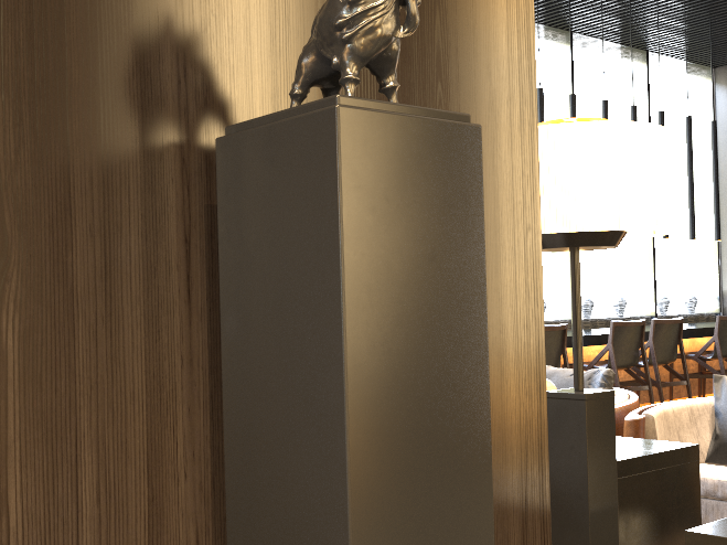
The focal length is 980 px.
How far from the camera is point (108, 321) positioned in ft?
3.90

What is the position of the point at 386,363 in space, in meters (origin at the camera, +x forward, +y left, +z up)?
(1.10, -0.03, -0.10)

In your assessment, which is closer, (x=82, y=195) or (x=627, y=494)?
(x=82, y=195)

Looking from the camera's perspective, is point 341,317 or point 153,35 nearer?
point 341,317

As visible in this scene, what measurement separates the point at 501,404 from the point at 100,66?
88 cm

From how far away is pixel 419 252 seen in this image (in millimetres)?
1150

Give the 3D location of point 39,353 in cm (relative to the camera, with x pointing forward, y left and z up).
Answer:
(112, 38, -10)

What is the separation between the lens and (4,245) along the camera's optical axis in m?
1.10

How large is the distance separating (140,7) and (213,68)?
0.42 ft

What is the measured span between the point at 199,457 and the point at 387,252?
1.29ft

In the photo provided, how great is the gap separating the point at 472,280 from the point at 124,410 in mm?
461

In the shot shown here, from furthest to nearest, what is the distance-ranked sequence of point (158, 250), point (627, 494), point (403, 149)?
point (627, 494) > point (158, 250) > point (403, 149)

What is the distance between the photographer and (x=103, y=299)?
3.89ft

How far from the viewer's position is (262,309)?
46.2 inches

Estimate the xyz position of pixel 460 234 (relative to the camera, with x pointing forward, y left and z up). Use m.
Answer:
(1.20, -0.12, 0.05)

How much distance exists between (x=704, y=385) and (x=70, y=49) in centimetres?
924

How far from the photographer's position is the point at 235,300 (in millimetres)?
1215

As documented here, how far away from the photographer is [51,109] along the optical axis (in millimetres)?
1152

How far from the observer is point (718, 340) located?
8.90 m

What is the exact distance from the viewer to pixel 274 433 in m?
1.16

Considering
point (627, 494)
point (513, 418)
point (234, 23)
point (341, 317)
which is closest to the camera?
point (341, 317)

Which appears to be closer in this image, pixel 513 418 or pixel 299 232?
pixel 299 232

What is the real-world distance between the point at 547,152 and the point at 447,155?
76cm
